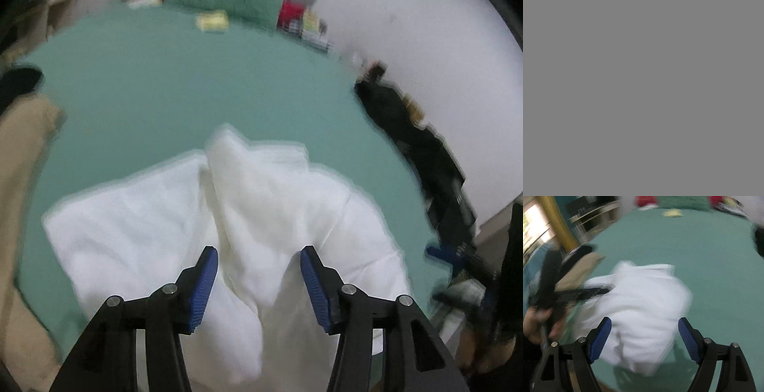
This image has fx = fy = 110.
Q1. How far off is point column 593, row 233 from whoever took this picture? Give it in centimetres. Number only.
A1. 133.5

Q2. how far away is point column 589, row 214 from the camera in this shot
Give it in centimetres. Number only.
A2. 114.5

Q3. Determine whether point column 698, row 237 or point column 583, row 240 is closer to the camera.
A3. point column 698, row 237

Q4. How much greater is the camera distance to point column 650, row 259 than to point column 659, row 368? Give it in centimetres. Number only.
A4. 18.2

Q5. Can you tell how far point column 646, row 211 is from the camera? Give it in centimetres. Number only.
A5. 87.0

